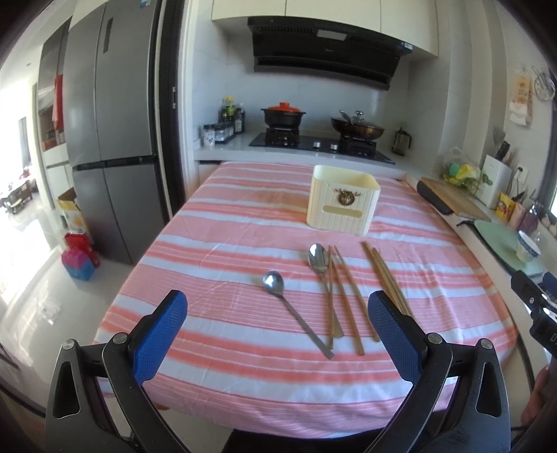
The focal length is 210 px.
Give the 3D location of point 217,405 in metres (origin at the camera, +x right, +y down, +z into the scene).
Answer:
(-0.072, 0.211, 0.188)

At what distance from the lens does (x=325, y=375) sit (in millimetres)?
229

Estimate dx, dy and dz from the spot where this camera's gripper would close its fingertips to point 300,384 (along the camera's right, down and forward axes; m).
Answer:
(0.031, 0.159, 0.089)

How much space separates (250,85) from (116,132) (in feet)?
2.92

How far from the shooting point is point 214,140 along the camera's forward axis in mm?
990

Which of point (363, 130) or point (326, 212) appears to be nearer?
point (326, 212)

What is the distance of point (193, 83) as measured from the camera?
2.434 ft

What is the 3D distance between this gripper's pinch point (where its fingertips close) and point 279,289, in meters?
0.22

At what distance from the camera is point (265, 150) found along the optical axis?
0.91 meters

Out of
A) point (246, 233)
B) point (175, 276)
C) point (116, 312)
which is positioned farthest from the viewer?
point (246, 233)

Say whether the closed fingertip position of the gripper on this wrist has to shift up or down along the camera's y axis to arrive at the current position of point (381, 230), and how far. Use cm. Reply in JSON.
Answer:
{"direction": "up", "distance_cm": 3.4}

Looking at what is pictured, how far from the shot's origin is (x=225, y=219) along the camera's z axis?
1.727 ft

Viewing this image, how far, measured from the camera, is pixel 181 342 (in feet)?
0.84

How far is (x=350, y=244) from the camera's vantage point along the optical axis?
0.47m

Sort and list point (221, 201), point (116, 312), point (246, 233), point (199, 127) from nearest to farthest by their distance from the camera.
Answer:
point (116, 312) → point (246, 233) → point (221, 201) → point (199, 127)

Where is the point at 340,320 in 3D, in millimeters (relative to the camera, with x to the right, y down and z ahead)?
(100, 141, 308)

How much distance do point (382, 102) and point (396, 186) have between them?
0.80 meters

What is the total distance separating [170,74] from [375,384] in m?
1.11

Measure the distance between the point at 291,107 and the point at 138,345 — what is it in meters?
1.22

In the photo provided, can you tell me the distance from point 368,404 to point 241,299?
0.824 feet

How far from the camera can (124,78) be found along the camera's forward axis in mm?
628

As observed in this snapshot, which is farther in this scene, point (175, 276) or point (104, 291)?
point (104, 291)

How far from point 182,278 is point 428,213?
79.9cm

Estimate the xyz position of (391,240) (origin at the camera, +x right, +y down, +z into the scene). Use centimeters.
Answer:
(29.2, 2.6, 49.3)

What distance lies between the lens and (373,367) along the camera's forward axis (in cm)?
23.4

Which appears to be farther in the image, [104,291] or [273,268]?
[104,291]

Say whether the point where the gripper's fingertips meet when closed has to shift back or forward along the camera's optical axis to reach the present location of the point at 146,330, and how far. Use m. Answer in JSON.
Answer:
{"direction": "back", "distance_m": 0.061}
